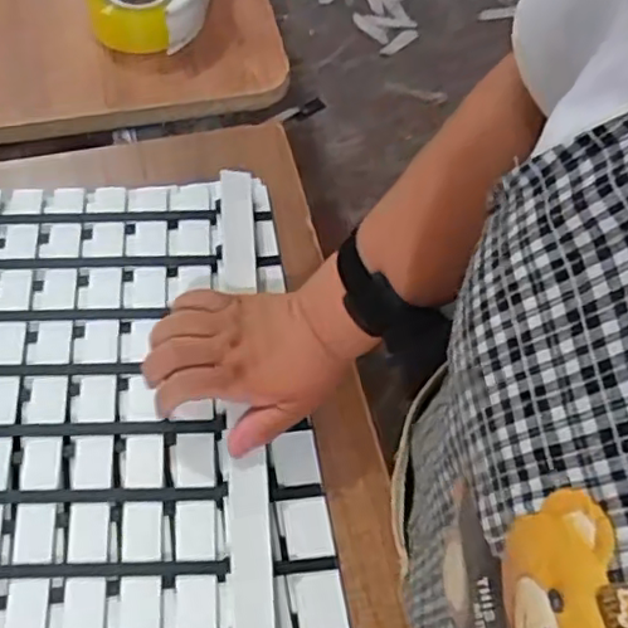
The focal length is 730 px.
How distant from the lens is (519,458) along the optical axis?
234mm

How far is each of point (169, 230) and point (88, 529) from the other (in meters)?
0.266

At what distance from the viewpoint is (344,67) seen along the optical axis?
1978 mm

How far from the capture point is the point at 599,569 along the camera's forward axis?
0.203 metres

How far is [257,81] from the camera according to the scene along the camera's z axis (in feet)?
2.449

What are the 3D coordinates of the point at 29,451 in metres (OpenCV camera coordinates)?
(-0.217, 0.103, 0.528)

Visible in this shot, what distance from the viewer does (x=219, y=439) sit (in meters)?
0.545

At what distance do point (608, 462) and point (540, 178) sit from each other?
0.094m

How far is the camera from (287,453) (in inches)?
21.88

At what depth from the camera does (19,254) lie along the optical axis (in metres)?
0.621

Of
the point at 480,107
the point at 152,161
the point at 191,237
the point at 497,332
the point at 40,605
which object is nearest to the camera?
the point at 497,332

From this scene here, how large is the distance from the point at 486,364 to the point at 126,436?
0.363 metres

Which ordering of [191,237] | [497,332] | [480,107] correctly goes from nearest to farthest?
[497,332]
[480,107]
[191,237]

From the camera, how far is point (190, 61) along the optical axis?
0.747m

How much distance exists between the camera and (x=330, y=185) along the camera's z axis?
180.1 centimetres

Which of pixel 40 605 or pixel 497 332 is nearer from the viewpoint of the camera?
pixel 497 332

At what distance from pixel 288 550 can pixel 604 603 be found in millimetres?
353

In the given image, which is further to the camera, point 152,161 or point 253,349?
point 152,161

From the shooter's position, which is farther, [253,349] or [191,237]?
[191,237]

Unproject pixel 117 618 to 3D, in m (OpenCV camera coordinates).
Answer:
(-0.135, 0.205, 0.485)

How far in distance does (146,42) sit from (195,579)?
53.4 cm

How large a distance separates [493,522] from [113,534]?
0.344 m

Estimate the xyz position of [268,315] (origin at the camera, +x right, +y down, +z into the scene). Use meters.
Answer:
(-0.038, 0.000, 0.545)
